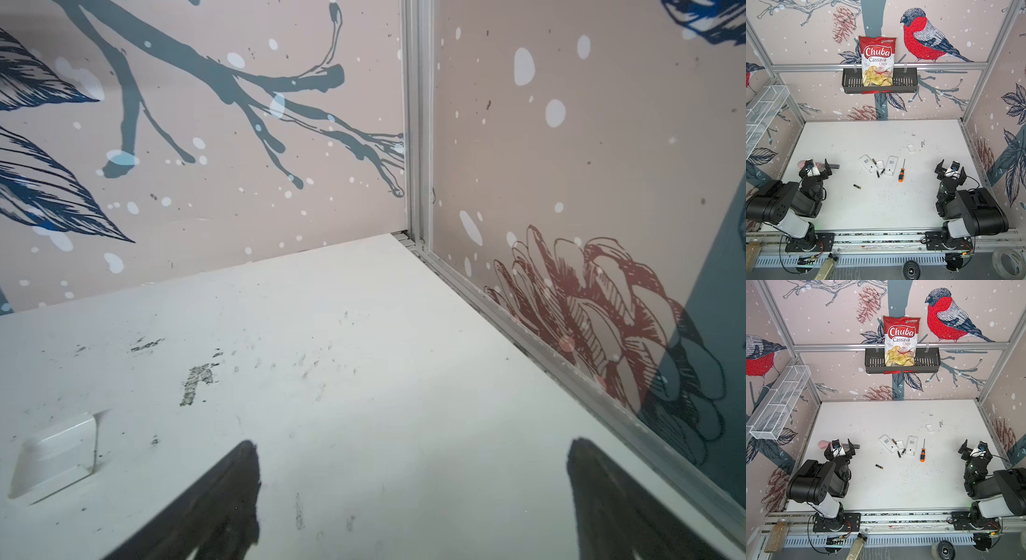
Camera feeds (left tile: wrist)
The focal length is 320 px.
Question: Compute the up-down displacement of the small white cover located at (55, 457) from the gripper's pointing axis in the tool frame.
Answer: down: 123 millimetres

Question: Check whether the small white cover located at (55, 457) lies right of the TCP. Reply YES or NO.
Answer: NO

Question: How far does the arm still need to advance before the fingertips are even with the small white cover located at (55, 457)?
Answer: 87 millimetres

